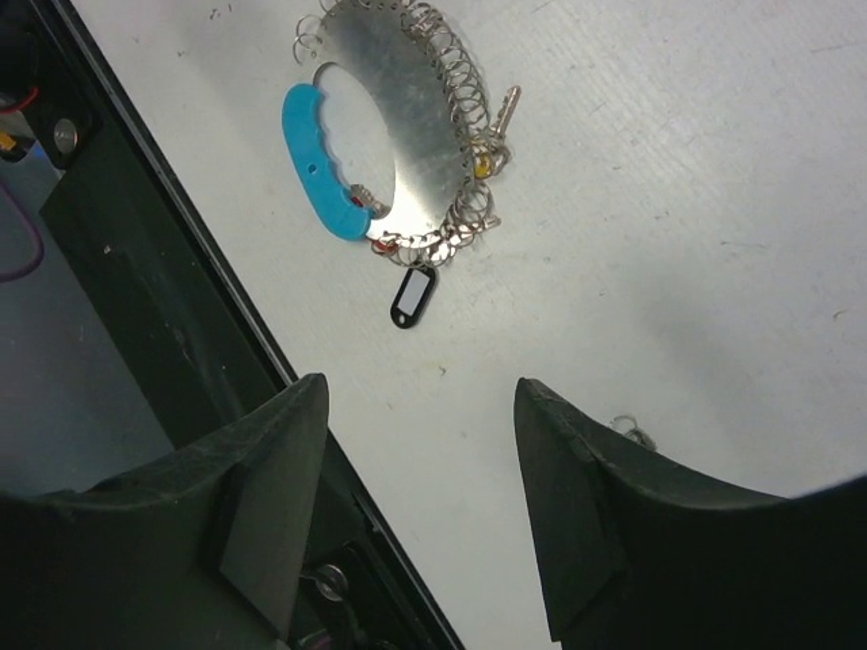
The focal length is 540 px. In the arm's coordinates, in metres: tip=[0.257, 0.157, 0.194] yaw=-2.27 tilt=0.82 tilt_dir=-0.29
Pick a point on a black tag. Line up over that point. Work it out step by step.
Black tag: at (420, 283)
Where the gripper would land: (550, 314)
Offset right in the image ≈ -0.086 m
Offset up in the image ≈ 0.017 m
Image right, in the arm's axes = (cos(yaw), sin(yaw)) = (cos(-2.27), sin(-2.27)) = (-0.644, -0.765)
Image up, in the arm's axes = (-sin(yaw), cos(yaw)) = (0.765, -0.644)
Move = offset right × image right + offset up × image up = -0.086 × (-0.644, -0.765) + 0.017 × (0.765, -0.644) = (0.068, 0.055) m
Target = tip + move = (0.257, 0.157) + (0.068, 0.055) = (0.325, 0.212) m
Distance to move = √(0.068² + 0.055²) = 0.087 m
Lined up already (within 0.02 m)? 0.087 ≥ 0.02, so no
